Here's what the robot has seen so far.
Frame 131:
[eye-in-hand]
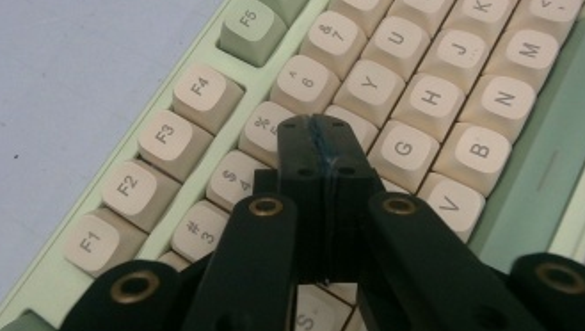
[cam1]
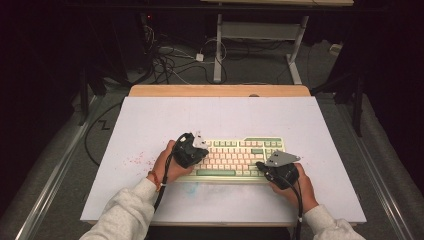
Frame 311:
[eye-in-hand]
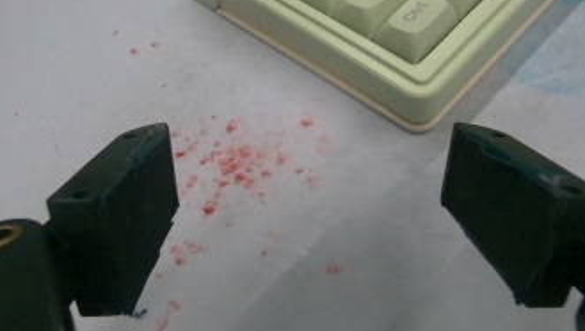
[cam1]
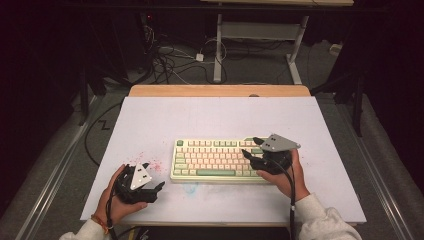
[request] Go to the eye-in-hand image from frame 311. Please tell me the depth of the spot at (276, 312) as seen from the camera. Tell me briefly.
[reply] It's roughly 122 millimeters from the lens.
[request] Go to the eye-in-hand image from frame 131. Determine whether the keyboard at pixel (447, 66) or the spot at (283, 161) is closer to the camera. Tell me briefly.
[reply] The spot at (283, 161) is nearer.
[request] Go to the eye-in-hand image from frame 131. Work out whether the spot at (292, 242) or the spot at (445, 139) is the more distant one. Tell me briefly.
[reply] The farther one is the spot at (445, 139).
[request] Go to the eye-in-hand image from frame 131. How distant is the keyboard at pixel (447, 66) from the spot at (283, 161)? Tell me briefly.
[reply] Somewhere around 67 millimeters.
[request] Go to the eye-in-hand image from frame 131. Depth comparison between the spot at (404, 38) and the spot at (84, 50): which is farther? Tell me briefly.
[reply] The spot at (84, 50), I'd say.
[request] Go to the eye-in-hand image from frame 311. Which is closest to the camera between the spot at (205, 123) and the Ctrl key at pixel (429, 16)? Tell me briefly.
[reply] The nearer one is the Ctrl key at pixel (429, 16).
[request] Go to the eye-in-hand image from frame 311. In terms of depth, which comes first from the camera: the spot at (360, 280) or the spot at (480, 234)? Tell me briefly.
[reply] The spot at (480, 234), I think.
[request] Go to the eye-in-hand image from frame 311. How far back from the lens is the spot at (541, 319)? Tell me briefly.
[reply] The spot at (541, 319) sits about 103 millimeters away.
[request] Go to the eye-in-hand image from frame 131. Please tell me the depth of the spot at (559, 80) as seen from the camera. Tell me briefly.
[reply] The depth is 118 millimeters.
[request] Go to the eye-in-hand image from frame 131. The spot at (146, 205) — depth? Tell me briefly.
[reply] 114 millimeters.
